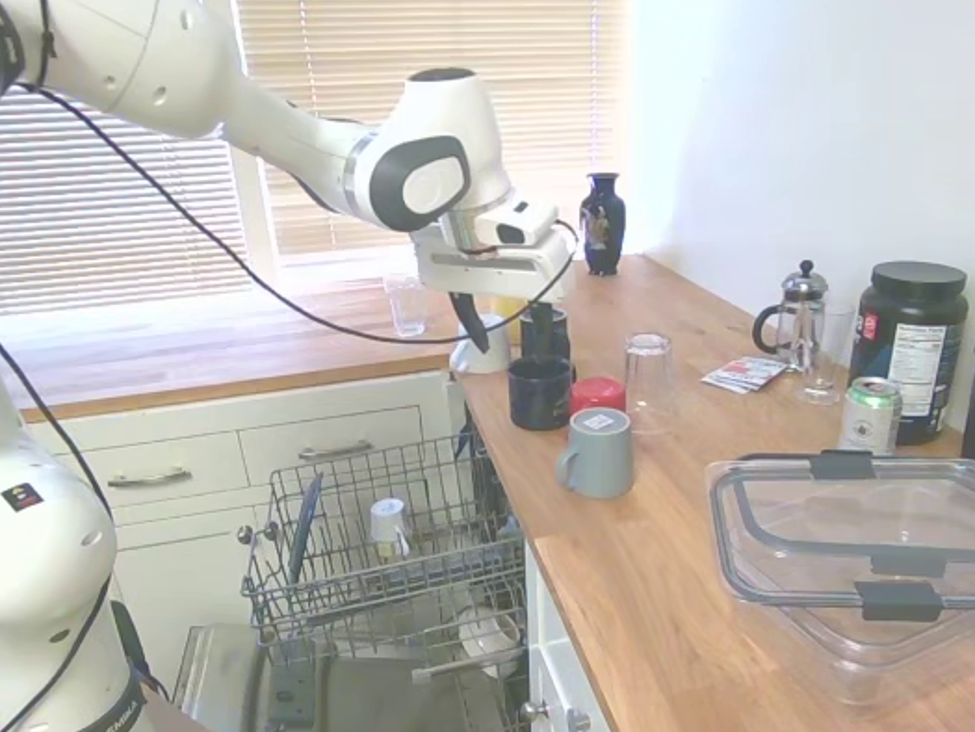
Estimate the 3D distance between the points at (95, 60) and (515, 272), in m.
0.44
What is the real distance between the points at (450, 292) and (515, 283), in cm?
10.7
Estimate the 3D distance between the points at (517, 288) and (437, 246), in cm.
10.8
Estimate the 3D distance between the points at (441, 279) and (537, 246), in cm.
15.5
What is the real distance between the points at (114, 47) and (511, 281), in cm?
44.5
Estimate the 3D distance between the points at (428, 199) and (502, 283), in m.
0.16
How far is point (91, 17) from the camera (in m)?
0.48
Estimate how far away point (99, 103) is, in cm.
52.6
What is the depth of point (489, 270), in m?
0.83
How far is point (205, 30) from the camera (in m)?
0.53
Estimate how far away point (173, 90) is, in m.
0.53
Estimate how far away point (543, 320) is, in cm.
85.9
